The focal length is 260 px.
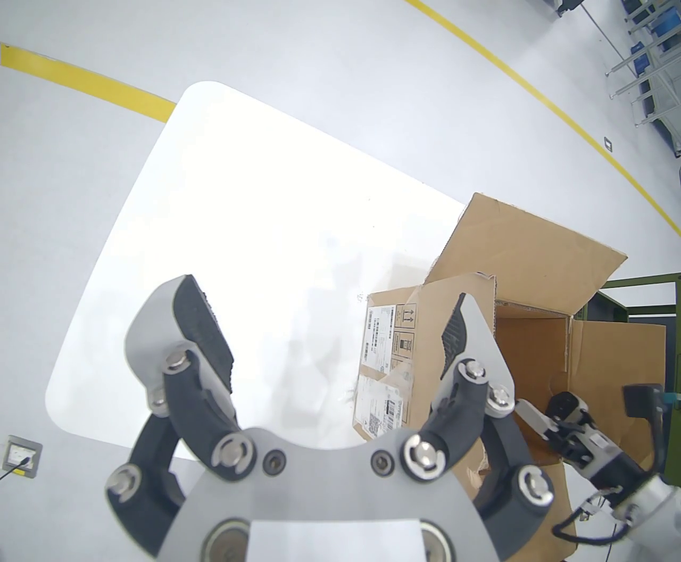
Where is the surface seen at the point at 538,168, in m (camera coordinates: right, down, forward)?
(1.452, -0.811, 1.687)

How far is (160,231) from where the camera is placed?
0.378 meters

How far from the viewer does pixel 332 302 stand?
451mm

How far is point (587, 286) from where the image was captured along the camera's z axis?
37.0 cm

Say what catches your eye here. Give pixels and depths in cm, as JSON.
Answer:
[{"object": "white rounded-corner table", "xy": [238, 213], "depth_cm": 41.7}]

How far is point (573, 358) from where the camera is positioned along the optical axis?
0.398 meters

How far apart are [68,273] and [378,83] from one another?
1.626 m

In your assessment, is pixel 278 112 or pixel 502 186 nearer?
pixel 278 112

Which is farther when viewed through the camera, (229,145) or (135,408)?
(229,145)

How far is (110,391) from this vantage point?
33.6 centimetres

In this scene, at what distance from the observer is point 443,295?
0.268m

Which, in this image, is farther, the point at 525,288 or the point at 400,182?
the point at 400,182

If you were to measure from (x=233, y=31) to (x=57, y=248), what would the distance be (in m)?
1.183

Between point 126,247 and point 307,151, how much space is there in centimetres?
34.1

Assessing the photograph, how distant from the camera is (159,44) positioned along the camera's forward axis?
3.196 ft

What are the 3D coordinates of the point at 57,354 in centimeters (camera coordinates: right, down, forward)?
(-38.9, 9.9, 33.1)

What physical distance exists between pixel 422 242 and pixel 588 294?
28.5 cm

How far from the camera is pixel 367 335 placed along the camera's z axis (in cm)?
43.6
